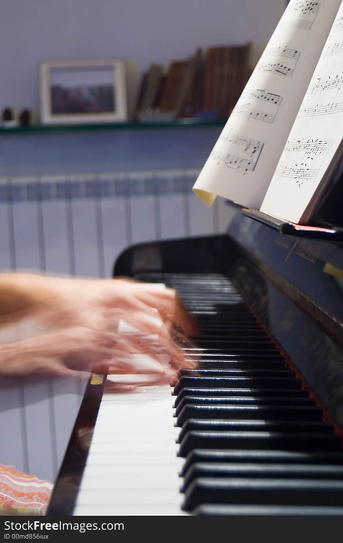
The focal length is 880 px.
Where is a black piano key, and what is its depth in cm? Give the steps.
Pixel: (255, 426)
Endpoints: (182, 426), (332, 427)
Span in pixels = √((332 − 182)² + (427 − 426)²) = 150 px
Physical span ≈ 9.0 cm
Distance = focal length × physical span ÷ span in pixels = 880 × 9.0 ÷ 150 = 52.8 cm
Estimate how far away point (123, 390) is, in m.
0.600
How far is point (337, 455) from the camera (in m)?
0.501
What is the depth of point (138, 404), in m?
0.579
